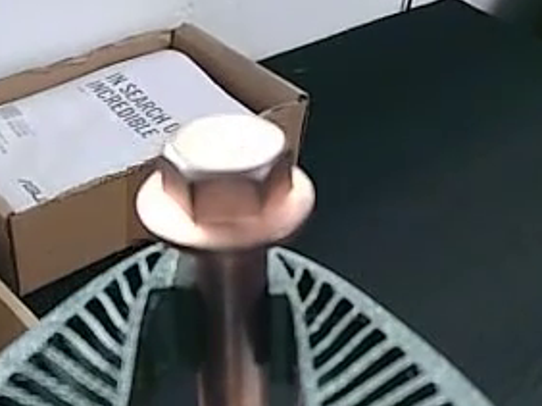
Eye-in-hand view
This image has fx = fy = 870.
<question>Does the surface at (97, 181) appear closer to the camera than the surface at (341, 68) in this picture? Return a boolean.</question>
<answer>True</answer>
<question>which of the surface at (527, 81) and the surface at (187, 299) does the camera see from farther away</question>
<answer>The surface at (527, 81)</answer>
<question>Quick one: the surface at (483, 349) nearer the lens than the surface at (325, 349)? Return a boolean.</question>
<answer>False</answer>
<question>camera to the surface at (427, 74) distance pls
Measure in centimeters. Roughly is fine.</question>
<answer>Roughly 67 cm</answer>
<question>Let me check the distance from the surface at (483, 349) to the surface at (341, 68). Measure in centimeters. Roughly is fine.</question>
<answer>Roughly 28 cm</answer>
